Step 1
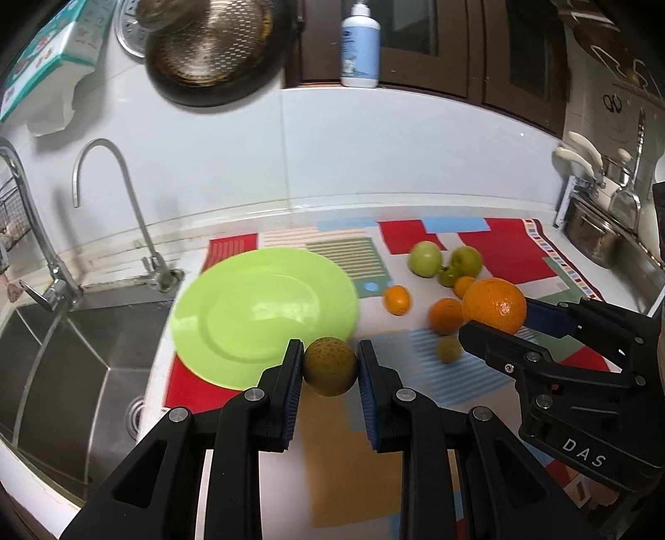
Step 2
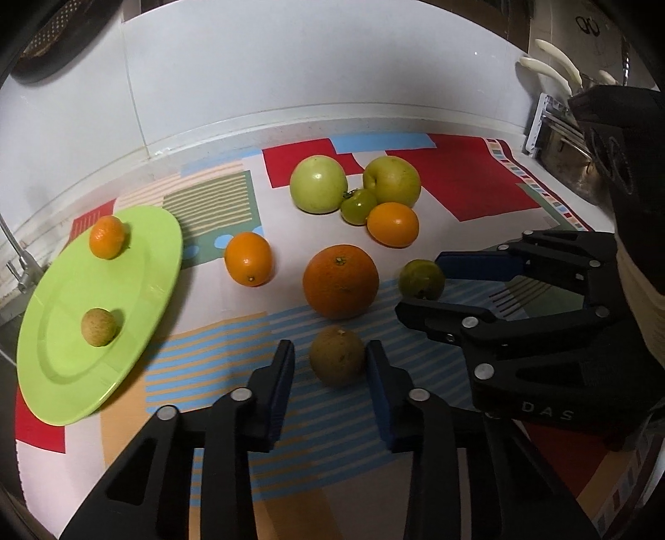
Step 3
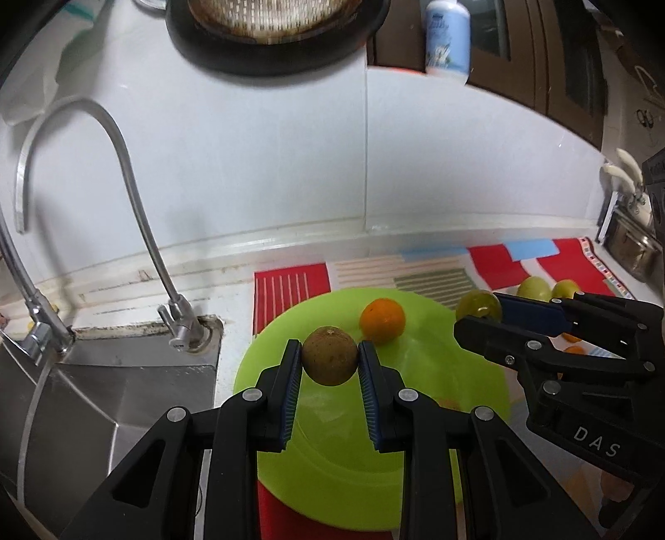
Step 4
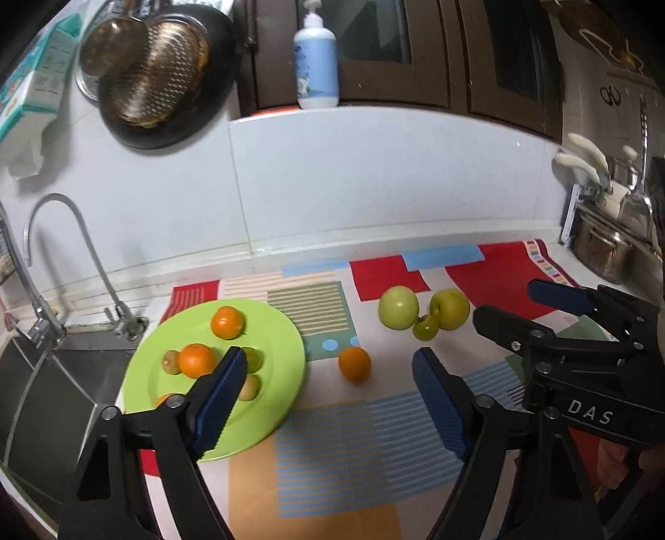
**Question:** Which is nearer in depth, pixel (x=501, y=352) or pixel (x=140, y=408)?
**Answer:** pixel (x=140, y=408)

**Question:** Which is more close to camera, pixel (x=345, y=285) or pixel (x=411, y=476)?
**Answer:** pixel (x=411, y=476)

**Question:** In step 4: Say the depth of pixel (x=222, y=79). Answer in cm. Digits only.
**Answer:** 22.1

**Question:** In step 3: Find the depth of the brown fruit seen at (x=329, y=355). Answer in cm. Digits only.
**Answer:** 10.6

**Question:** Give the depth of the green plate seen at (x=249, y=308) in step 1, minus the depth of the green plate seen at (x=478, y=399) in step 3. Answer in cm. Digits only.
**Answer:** 13.4

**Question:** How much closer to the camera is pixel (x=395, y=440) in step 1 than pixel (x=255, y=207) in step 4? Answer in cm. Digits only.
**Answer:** 28.4

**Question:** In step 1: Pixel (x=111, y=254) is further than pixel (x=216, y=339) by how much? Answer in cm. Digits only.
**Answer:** 12.1

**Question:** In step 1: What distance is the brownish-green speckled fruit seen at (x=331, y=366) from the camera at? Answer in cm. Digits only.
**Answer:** 10.4

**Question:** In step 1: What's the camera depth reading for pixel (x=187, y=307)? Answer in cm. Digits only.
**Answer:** 28.0

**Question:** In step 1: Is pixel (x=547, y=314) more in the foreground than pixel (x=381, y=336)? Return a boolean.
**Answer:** true

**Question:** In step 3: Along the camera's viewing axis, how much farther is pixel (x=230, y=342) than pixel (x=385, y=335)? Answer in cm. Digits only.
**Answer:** 3.2

